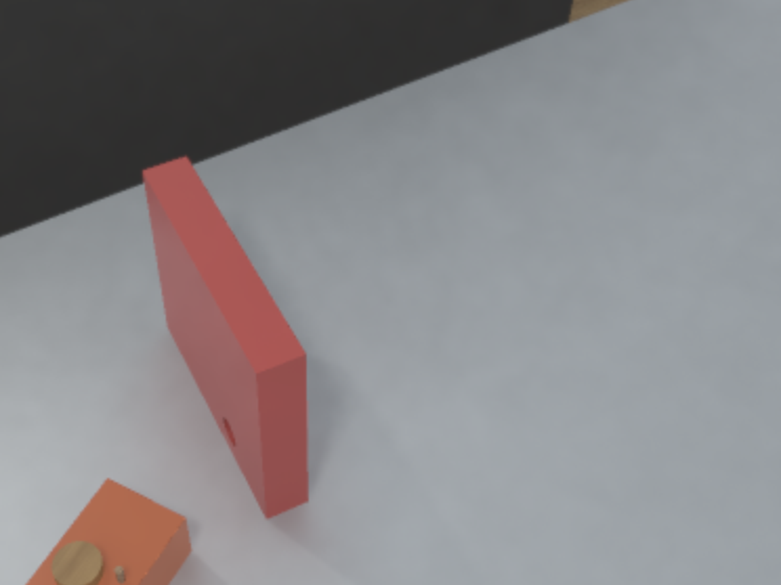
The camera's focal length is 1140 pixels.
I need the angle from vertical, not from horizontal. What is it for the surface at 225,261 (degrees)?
90

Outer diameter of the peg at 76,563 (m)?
0.028

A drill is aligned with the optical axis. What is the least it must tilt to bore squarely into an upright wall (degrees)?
50

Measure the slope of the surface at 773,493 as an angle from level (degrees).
0

